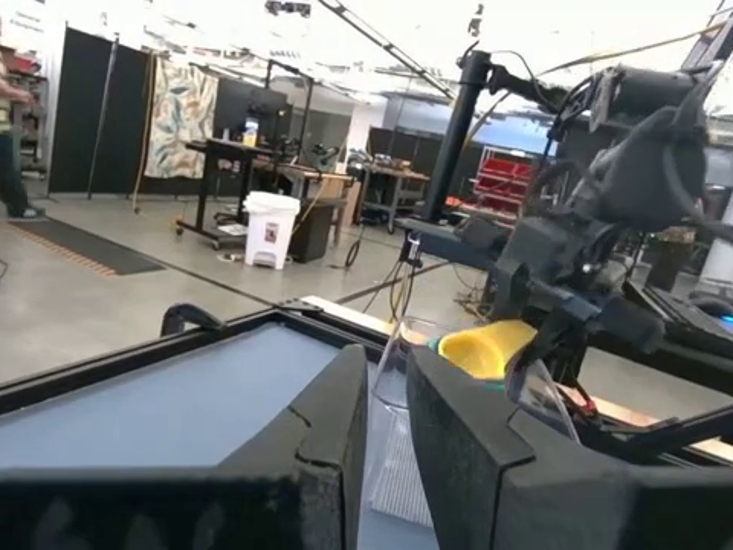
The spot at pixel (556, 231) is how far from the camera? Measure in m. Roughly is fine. About 0.4 m
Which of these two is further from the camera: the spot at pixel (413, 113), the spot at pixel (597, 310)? The spot at pixel (413, 113)
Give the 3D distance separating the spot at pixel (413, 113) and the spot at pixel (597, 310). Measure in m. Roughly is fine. About 5.3 m
